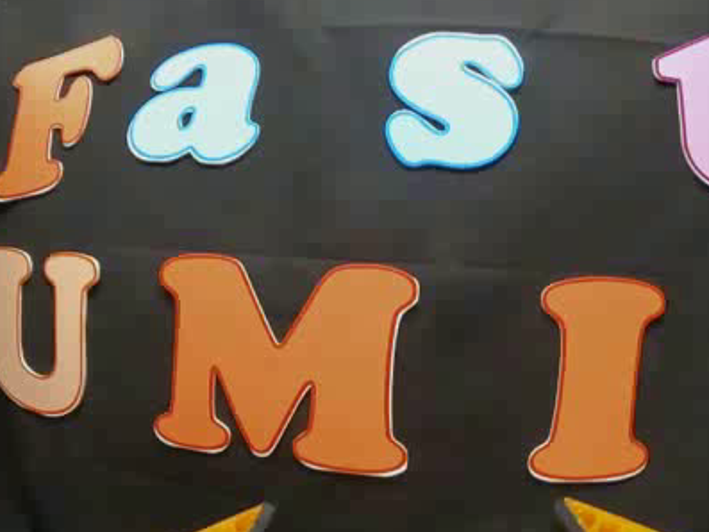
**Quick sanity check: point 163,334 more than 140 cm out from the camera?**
nope

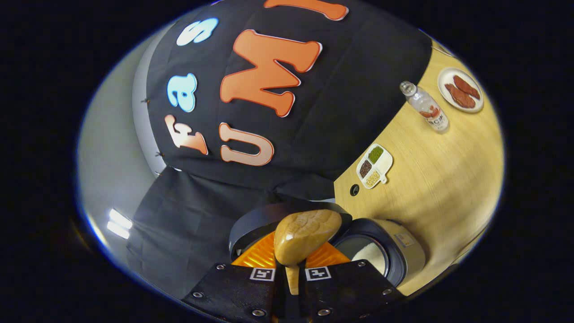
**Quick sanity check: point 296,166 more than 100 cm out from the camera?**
nope

